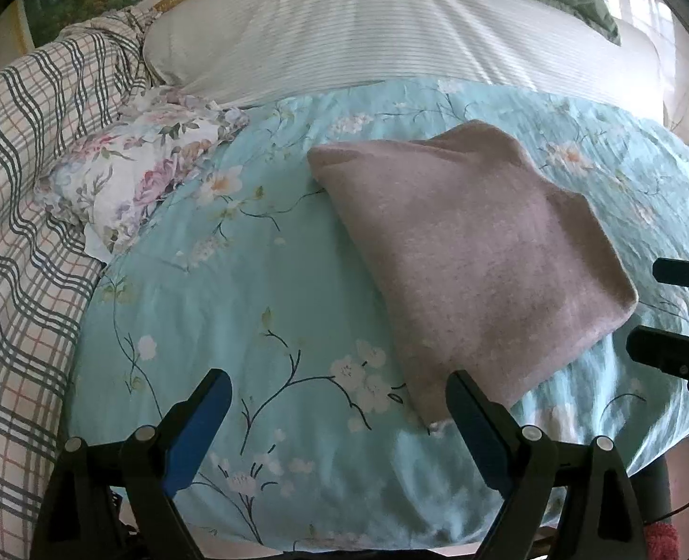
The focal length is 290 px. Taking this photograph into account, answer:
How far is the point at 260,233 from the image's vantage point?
339 mm

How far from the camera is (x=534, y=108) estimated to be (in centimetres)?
43.3

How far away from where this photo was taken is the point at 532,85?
47.9 centimetres

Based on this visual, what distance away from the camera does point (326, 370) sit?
21.6cm

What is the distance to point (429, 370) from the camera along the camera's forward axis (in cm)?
17.4

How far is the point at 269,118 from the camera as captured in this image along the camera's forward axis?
53.8cm

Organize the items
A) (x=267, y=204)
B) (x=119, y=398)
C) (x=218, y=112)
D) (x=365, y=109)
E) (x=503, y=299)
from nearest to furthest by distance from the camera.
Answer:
(x=503, y=299)
(x=119, y=398)
(x=267, y=204)
(x=365, y=109)
(x=218, y=112)

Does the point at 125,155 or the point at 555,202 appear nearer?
the point at 555,202

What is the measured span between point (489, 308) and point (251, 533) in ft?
0.779

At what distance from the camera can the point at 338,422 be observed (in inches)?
7.42

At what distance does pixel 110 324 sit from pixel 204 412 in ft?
1.089

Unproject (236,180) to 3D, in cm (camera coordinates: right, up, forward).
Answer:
(-17.7, 16.4, 44.0)

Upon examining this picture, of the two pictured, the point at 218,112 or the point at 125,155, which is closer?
the point at 125,155

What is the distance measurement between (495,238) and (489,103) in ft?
1.440

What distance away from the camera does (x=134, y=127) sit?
1.384ft

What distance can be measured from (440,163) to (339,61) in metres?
0.417

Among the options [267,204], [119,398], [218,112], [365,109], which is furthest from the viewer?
[218,112]

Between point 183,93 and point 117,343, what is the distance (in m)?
0.637

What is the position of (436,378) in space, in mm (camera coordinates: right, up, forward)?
(58, -62, 170)

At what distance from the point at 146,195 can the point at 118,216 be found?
0.226ft

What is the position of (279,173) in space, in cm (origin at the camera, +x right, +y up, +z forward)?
(-9.9, 16.3, 42.1)

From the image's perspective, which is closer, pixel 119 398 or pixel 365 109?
pixel 119 398

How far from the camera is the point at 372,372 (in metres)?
0.208
